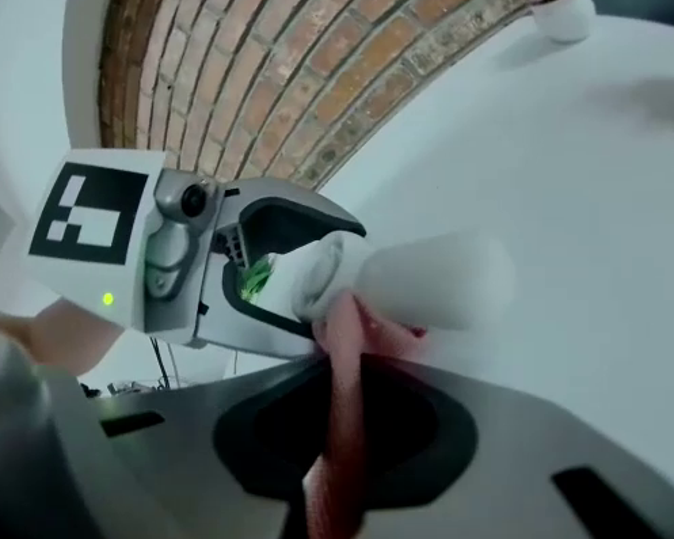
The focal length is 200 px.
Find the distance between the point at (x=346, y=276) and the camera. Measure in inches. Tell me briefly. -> The estimated depth of the point at (x=346, y=276) from the camera is 4.7 in.
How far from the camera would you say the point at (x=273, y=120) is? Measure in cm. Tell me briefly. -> Relative to the camera, the point at (x=273, y=120) sits at a depth of 34.4 cm.
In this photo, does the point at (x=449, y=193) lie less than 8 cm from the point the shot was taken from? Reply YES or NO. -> NO
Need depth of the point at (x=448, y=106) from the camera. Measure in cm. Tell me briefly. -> In camera coordinates, the point at (x=448, y=106) has a depth of 17.4 cm.
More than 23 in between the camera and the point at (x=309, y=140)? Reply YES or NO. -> NO
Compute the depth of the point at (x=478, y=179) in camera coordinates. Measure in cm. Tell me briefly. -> From the viewpoint of this photo, the point at (x=478, y=179) is 10.9 cm away.
